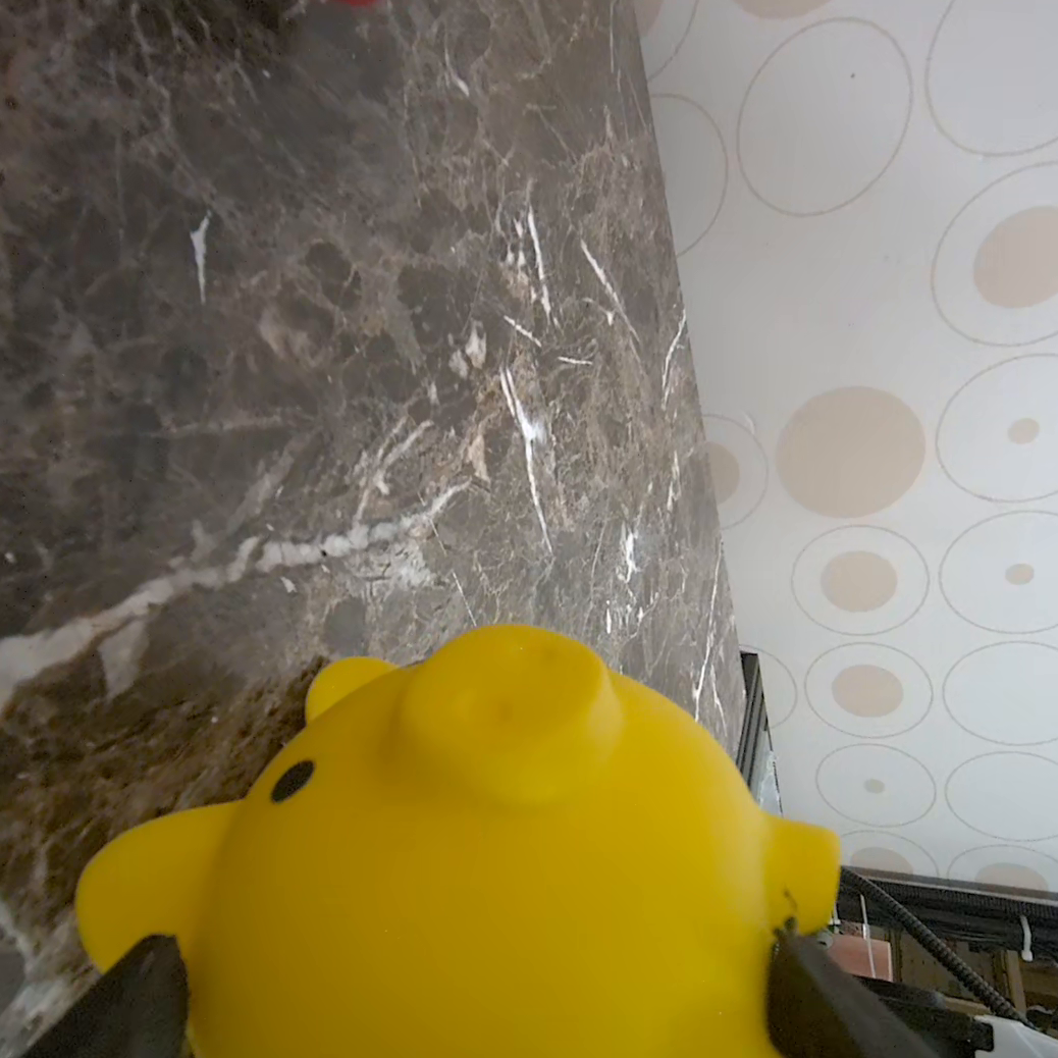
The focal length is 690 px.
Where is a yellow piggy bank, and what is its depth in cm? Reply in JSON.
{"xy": [477, 911], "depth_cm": 8.2}
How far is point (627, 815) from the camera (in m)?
0.091
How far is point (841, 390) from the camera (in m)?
0.533
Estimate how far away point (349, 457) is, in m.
0.176
